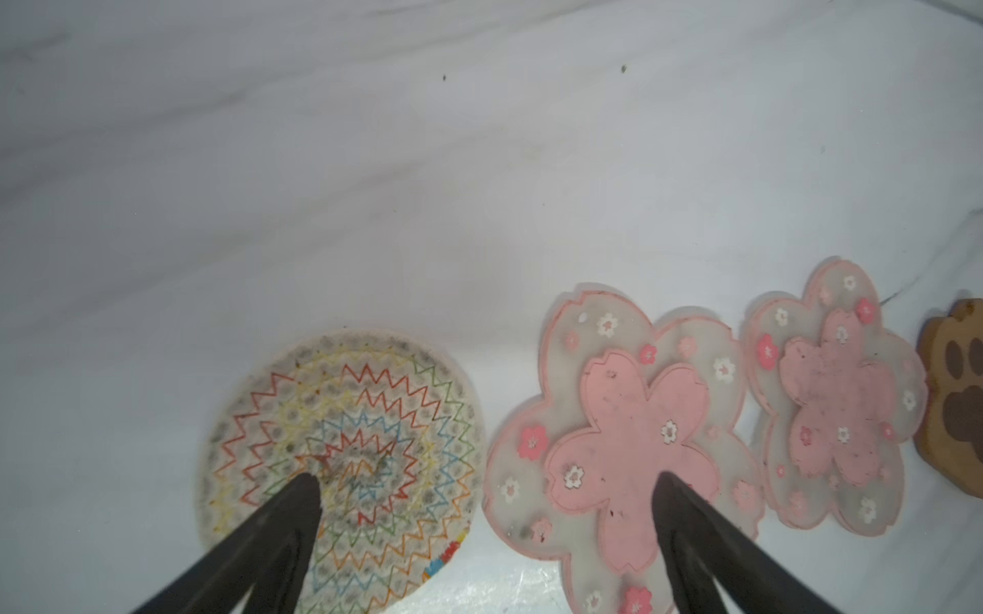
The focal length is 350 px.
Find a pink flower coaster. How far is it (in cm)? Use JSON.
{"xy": [636, 412], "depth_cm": 17.3}
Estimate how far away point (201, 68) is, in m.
0.133
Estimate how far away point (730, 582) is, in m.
0.066
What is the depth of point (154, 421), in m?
0.122
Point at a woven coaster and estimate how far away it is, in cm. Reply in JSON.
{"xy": [363, 412], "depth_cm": 14.0}
